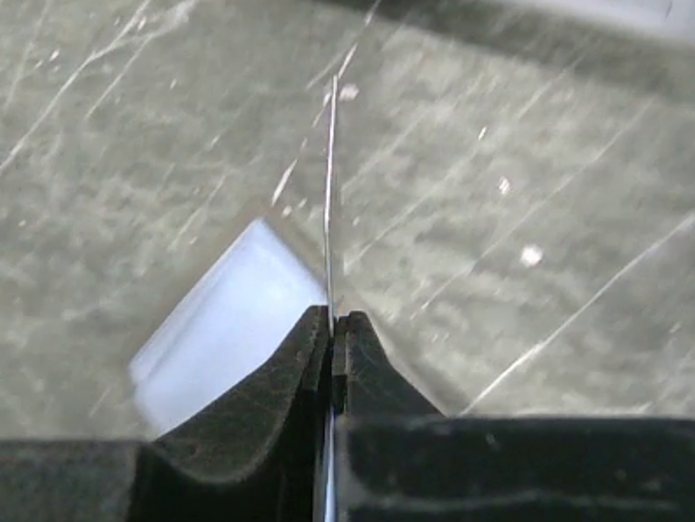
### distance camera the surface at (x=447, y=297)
26.8cm

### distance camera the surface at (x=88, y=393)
34.3cm

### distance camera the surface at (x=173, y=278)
33.2cm

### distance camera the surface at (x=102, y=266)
35.5cm

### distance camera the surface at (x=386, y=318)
27.7cm

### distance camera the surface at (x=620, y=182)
24.6cm

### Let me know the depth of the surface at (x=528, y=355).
24.9cm

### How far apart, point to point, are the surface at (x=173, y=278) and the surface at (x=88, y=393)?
7.3cm

